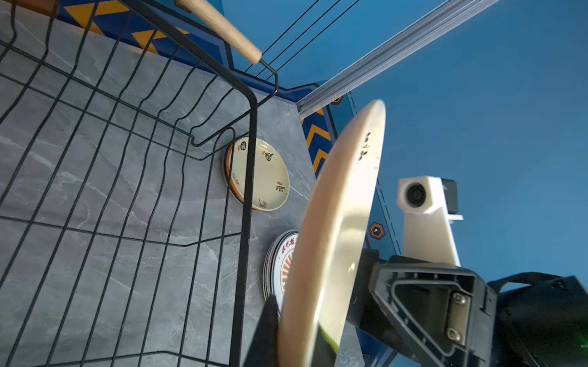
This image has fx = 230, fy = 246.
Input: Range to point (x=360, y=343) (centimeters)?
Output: Its depth is about 66.5 cm.
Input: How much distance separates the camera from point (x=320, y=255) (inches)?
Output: It's about 2.6 in away.
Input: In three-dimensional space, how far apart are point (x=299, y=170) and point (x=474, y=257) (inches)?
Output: My estimate is 17.6 in.
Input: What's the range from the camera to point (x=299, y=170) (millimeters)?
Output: It's about 649 mm away.
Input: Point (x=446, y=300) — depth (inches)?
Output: It's about 6.4 in away.
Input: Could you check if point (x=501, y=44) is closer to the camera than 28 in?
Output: Yes.
